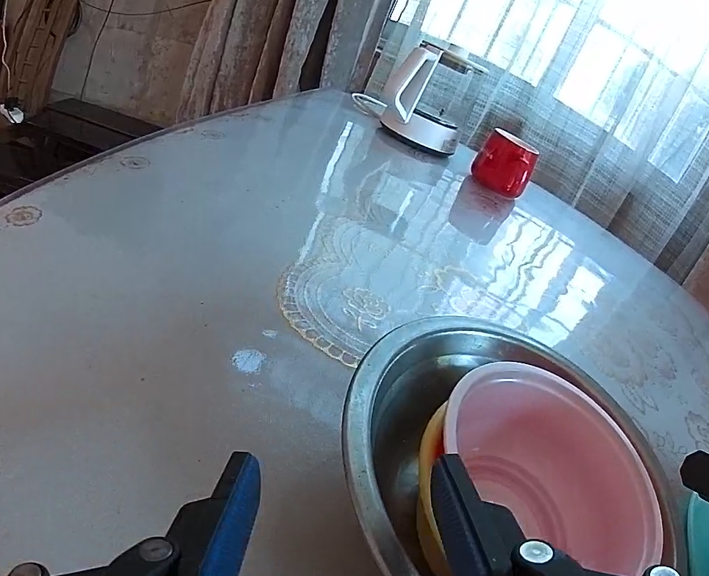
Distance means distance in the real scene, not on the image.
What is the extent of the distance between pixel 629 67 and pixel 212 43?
45.23 inches

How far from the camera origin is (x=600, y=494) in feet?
0.554

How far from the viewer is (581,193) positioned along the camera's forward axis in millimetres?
1062

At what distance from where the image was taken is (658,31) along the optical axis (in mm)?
908

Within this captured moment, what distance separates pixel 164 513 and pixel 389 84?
62.1 centimetres

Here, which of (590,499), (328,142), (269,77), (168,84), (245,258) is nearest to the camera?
(590,499)

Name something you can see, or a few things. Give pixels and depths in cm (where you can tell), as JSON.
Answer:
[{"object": "teal plate", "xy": [705, 537], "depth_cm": 20.8}, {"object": "pink plastic bowl", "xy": [562, 478], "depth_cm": 18.4}, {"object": "steel bowl", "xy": [374, 419]}]

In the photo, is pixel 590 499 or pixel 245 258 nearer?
pixel 590 499

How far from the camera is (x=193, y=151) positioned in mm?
390

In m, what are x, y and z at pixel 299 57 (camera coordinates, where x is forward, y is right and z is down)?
(0.974, -0.126, -0.553)

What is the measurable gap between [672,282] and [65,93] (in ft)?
6.486

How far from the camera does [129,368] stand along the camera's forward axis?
7.17 inches

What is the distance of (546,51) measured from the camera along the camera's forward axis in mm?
1047

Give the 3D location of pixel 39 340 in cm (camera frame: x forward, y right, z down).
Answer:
(17.2, -14.7, 2.0)

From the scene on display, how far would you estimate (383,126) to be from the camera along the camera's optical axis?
0.720m

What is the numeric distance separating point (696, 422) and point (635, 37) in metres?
1.115

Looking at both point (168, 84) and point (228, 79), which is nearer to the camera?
point (228, 79)

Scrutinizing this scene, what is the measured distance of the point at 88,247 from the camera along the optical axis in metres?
0.235
